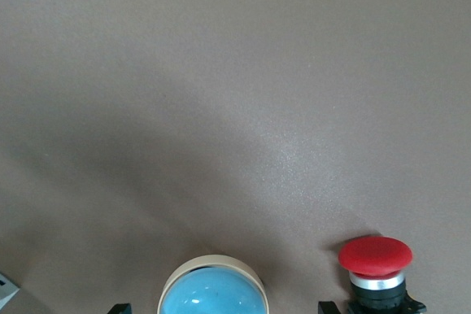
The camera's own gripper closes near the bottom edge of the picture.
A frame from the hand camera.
For the fingers to line up with the glossy blue dome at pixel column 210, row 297, the hand should shift 0.7 cm left.
Viewed through the wrist-mounted camera, the glossy blue dome is displaced vertically from the gripper's boresight by 0.9 cm up.
The camera's distance to the glossy blue dome comes out to 15.6 cm.
